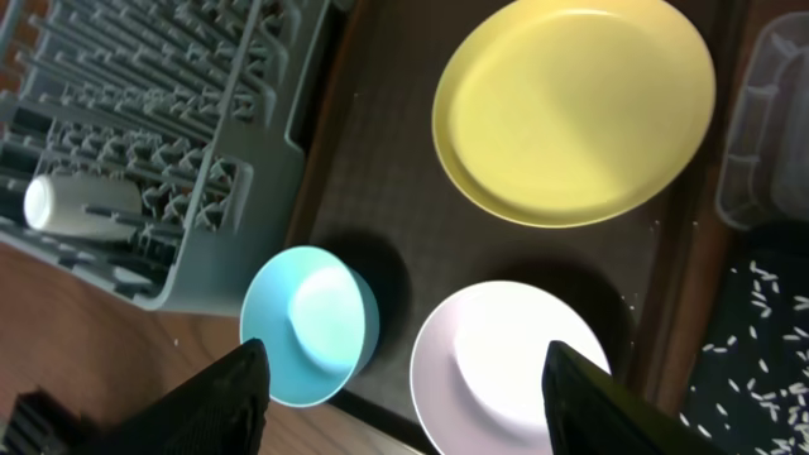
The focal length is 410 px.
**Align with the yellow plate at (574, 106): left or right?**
right

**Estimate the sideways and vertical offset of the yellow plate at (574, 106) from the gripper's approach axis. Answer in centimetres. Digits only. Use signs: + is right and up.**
[12.7, 2.6]

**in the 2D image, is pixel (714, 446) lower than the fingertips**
yes

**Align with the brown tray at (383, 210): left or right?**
left

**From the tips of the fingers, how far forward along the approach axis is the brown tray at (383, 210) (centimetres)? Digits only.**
25.7

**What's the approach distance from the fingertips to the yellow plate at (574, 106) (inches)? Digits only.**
9.5

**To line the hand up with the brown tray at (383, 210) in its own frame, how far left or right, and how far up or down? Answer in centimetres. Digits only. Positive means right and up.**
[-1.7, -6.4]

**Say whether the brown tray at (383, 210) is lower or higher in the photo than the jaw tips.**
higher

